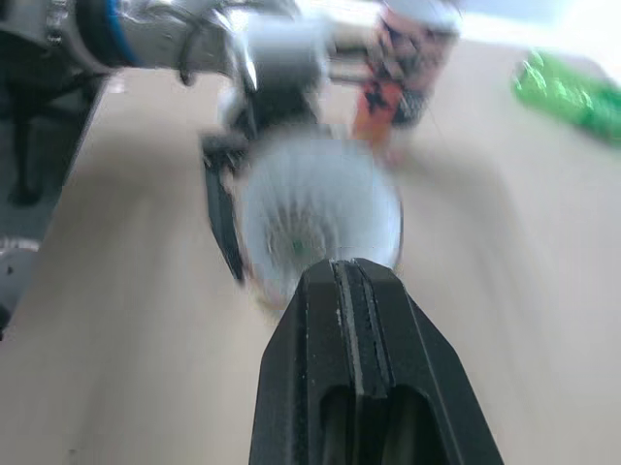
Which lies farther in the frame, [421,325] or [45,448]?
[45,448]

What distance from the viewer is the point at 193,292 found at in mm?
272

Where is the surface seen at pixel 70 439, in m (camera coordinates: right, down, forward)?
(-0.132, 0.112, 0.206)

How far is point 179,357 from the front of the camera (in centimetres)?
24.2

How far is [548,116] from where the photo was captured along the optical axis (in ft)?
1.72

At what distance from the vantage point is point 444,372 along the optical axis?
61 mm

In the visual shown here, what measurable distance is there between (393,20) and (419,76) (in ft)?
0.16

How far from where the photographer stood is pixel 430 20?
0.957 feet

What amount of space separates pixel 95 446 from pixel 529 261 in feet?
1.21

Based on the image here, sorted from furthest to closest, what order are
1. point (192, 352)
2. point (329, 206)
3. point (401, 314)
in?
1. point (192, 352)
2. point (329, 206)
3. point (401, 314)

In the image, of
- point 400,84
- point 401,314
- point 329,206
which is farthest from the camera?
point 400,84

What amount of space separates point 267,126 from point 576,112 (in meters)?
0.49

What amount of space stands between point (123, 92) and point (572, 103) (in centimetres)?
56.2

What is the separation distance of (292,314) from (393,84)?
30.3 centimetres

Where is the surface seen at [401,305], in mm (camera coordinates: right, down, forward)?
(17, 13, 70)

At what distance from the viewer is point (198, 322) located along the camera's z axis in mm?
259

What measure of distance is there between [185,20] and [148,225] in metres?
0.15

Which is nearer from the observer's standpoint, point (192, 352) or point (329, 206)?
point (329, 206)

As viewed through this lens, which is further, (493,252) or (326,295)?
(493,252)

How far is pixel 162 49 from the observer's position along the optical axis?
10.51 inches

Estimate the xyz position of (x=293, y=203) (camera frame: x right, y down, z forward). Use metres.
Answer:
(-0.008, -0.015, 0.177)

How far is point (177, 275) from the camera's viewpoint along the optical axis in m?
0.28

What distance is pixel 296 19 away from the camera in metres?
0.20
